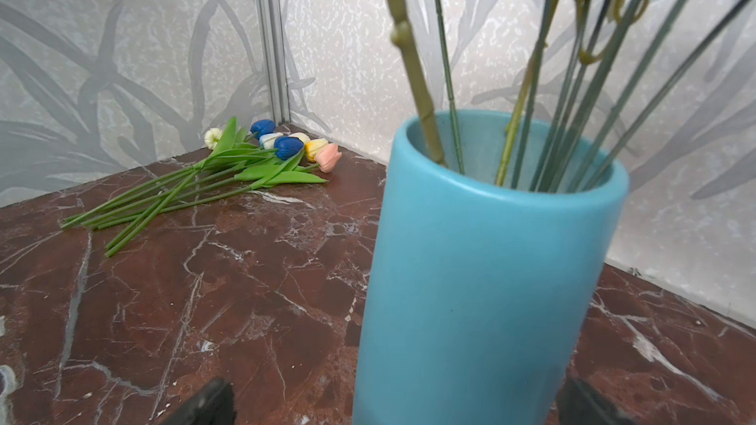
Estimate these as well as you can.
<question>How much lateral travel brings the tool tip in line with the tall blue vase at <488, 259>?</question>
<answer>26 mm to the right</answer>
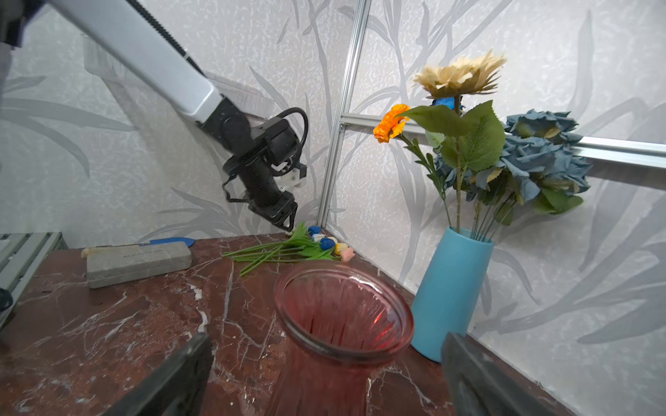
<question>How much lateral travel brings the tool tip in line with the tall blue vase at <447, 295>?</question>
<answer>207 mm to the right</answer>
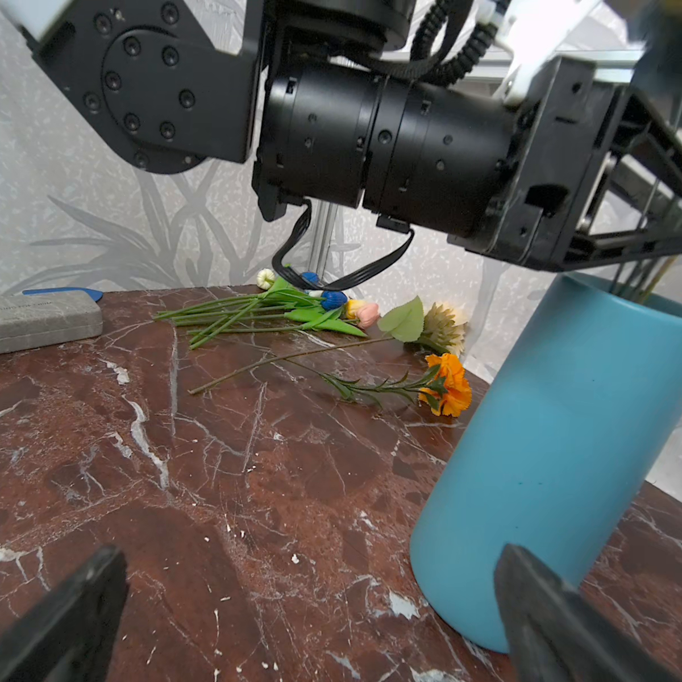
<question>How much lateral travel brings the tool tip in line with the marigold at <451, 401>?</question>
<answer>182 mm to the right</answer>
